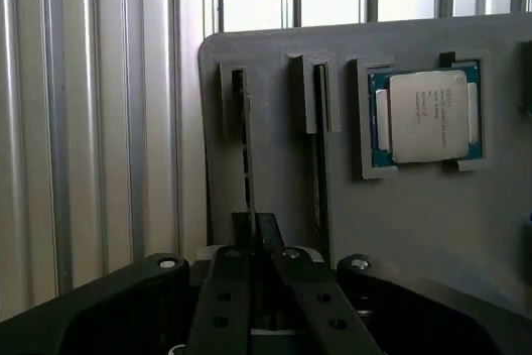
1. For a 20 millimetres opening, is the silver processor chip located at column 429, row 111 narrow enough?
no
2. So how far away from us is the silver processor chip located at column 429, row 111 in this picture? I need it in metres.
0.186 metres
